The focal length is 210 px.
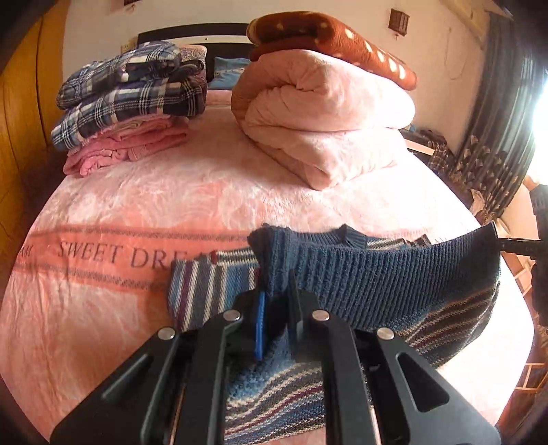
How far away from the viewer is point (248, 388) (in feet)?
0.292

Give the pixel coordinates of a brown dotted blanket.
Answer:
(328,38)

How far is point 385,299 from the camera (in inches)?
5.23

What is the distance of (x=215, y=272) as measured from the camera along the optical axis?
0.295 meters

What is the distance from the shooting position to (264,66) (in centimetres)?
47.0

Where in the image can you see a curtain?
(497,137)

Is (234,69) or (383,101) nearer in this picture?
(383,101)

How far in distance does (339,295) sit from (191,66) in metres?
0.741

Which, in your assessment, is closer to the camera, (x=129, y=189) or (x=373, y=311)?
(x=373, y=311)

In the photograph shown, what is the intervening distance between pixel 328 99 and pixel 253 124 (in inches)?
11.21

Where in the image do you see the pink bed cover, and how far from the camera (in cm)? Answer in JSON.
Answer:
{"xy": [171, 192], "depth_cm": 44.2}

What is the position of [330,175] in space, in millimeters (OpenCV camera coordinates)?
(133, -119, 486)

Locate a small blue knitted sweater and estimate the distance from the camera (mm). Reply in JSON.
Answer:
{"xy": [376, 274], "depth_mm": 137}

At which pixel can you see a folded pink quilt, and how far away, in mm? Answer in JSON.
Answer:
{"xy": [325, 119], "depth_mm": 432}

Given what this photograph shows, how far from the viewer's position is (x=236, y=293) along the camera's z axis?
0.283 meters

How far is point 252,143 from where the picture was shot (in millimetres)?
678

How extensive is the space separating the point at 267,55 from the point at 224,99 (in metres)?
0.638

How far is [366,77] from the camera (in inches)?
15.14

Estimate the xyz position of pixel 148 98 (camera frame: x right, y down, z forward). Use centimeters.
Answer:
(-34.9, -34.7, 42.2)

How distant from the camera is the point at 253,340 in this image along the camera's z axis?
6.8 centimetres

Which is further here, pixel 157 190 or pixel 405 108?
pixel 405 108

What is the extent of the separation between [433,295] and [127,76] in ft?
2.475
